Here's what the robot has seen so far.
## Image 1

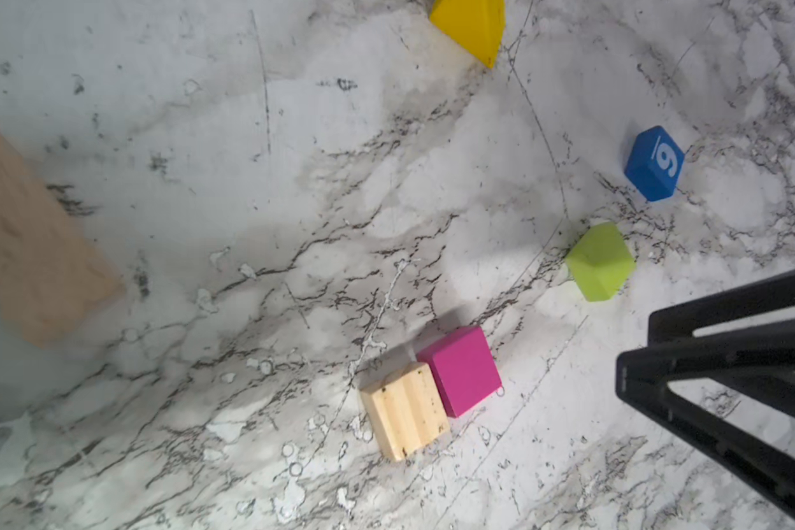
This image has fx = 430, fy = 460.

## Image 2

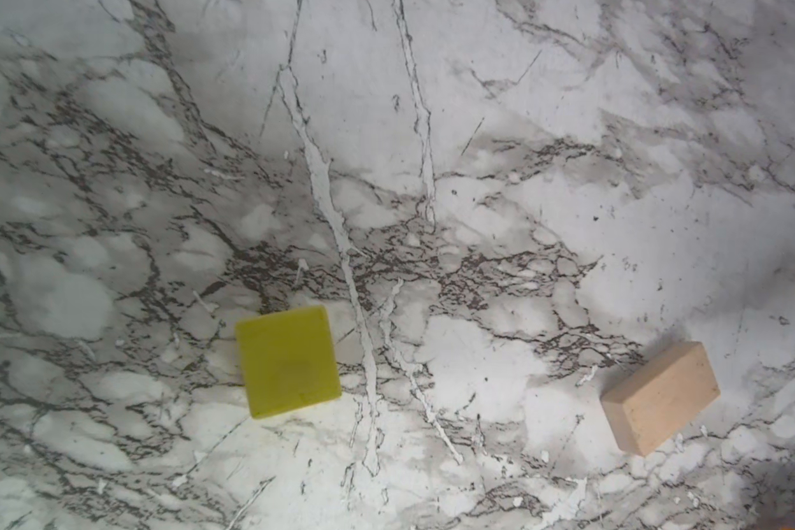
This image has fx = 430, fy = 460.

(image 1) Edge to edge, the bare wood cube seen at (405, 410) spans 3.2 centimetres.
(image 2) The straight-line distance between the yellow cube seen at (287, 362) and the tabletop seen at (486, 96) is 14.9 centimetres.
